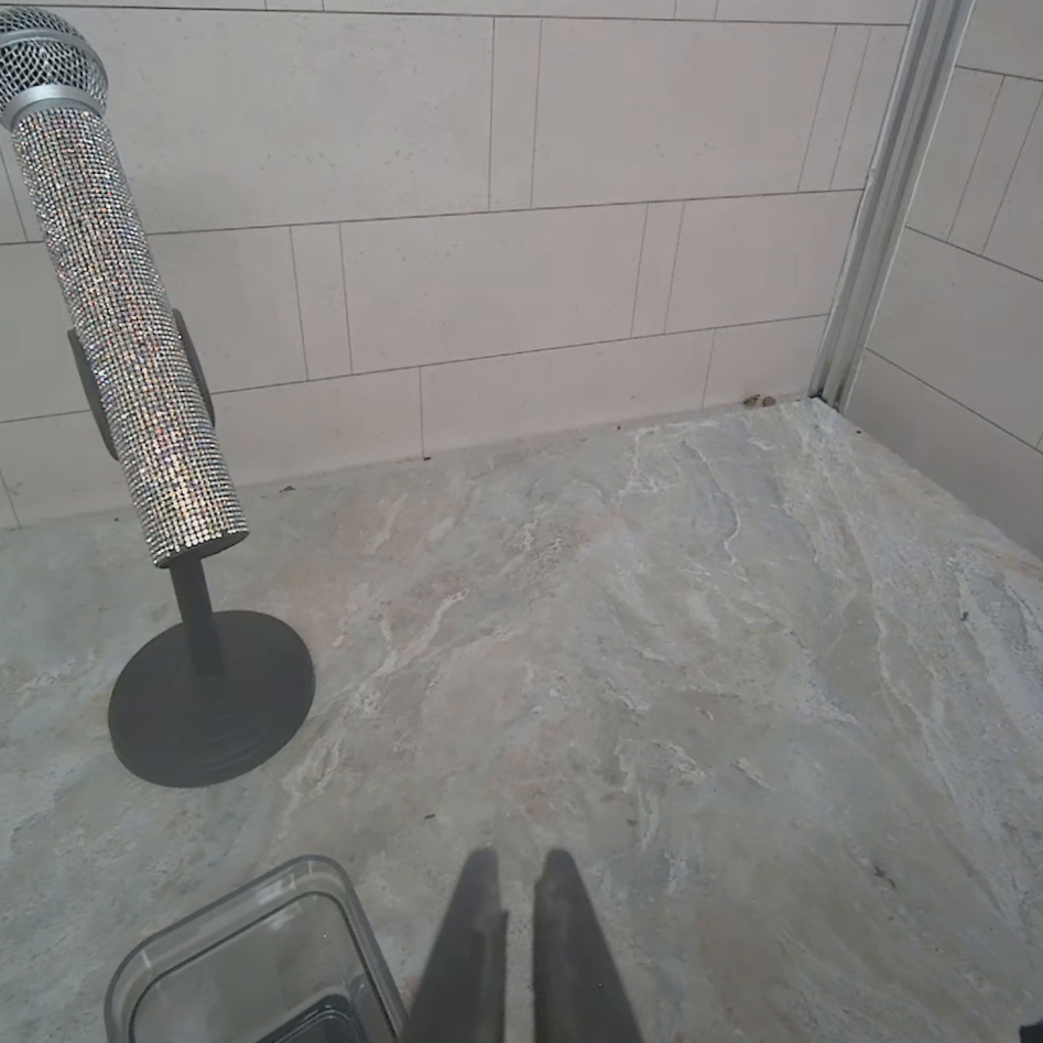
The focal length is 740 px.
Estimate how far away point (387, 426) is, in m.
0.638
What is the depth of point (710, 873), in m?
0.360
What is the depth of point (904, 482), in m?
0.638
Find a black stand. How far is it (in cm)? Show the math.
Location: (216, 692)
Opposite edges: (173, 786), (249, 611)
Size in the image = √((249 − 173)² + (786 − 611)²) = 191 px
Actual size ≈ 10.3 cm
Distance = focal length × actual size / size in the image = 740 × 10.3 / 191 = 39.9 cm
